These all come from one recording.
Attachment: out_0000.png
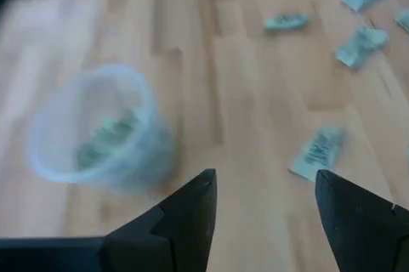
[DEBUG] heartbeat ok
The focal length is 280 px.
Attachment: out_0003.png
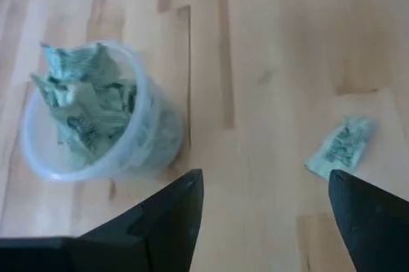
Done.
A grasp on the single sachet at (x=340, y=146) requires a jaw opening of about 29 millimetres.
